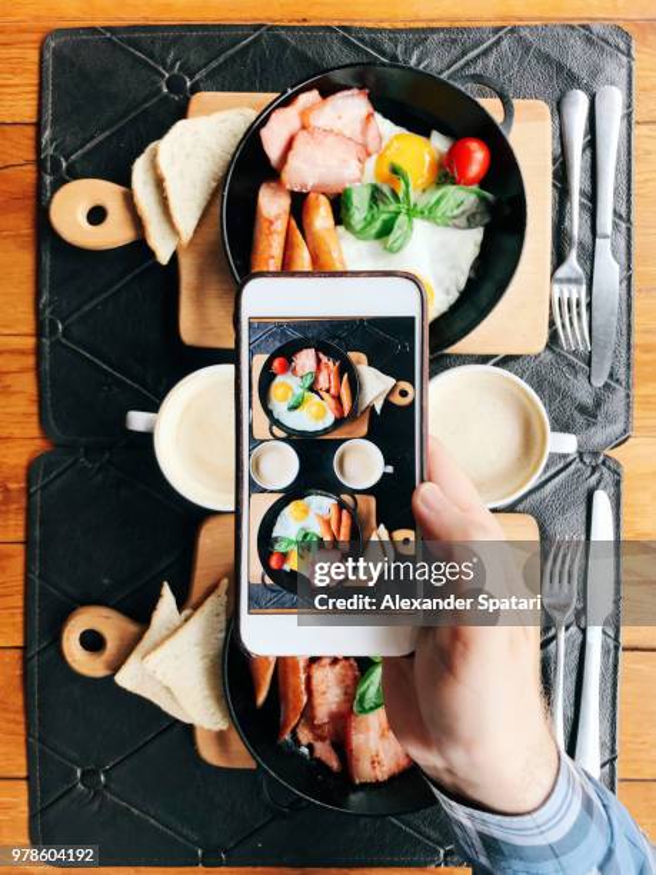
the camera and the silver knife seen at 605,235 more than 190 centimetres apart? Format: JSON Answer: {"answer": false}
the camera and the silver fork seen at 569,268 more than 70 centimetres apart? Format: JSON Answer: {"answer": true}
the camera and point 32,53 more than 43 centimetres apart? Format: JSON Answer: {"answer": true}
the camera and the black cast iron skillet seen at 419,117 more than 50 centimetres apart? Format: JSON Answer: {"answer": true}
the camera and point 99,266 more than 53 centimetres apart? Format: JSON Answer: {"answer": true}
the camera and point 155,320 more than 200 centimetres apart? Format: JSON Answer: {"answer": false}
